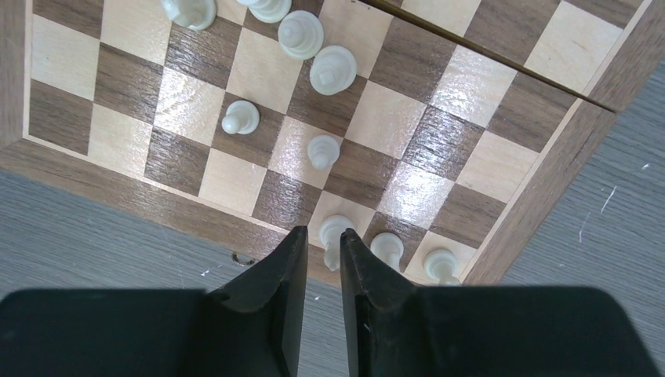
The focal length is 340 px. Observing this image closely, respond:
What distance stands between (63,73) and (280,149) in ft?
0.361

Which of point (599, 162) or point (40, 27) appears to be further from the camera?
point (599, 162)

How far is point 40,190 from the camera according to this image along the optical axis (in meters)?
0.216

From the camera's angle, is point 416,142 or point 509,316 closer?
point 509,316

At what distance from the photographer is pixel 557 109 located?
0.157m

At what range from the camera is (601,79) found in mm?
151

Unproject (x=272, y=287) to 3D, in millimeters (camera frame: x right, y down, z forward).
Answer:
(-13, 22, 80)

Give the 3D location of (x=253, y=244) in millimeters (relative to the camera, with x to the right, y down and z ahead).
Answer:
(-43, 29, 193)

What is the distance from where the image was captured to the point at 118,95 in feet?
0.542

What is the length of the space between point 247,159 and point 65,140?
9.6cm

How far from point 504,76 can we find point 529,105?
19mm

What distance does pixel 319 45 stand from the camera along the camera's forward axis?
0.146m

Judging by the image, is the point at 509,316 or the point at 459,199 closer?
the point at 509,316

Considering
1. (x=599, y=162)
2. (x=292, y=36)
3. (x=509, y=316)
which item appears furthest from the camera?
(x=599, y=162)

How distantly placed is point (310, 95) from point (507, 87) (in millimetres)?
91

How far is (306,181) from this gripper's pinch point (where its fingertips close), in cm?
3.8

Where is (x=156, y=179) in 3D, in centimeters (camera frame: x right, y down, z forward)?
(-9.2, -0.7, 18.1)

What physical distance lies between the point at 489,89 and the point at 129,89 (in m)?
0.172

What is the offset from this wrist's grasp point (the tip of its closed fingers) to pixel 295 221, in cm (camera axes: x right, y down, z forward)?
(-1.5, -0.3, 3.7)

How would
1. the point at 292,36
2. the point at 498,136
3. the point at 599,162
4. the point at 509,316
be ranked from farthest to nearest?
the point at 599,162
the point at 498,136
the point at 292,36
the point at 509,316

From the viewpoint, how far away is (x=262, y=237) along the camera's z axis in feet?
0.627

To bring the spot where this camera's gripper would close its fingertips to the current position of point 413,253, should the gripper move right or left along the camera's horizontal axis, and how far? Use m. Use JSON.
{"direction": "right", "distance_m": 0.051}

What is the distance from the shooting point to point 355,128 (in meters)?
0.165

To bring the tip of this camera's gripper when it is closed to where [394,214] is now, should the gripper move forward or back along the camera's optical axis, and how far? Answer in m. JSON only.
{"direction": "forward", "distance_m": 0.032}

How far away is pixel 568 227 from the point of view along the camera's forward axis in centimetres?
20.6

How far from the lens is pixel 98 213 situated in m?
0.219

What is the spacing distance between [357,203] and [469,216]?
5.9 cm
